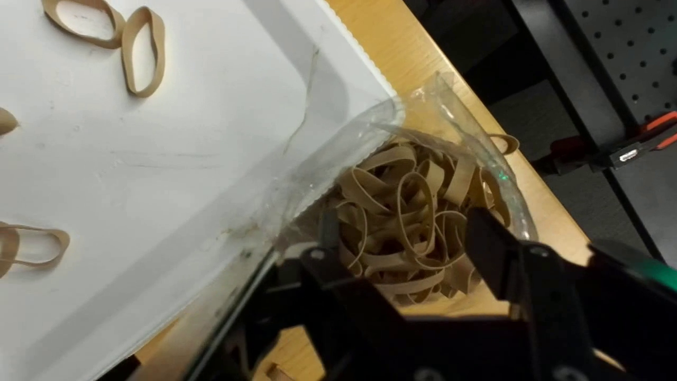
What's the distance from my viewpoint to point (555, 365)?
Point (555, 365) sits about 68 mm away.

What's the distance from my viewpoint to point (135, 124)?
Point (135, 124) sits about 254 mm away.

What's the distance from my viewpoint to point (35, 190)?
Point (35, 190) sits about 253 mm away.

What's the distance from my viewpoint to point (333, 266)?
Point (333, 266) sits about 110 mm away.

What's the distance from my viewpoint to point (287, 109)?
Point (287, 109) sits about 258 mm away.

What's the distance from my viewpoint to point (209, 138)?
Point (209, 138) sits about 256 mm away.

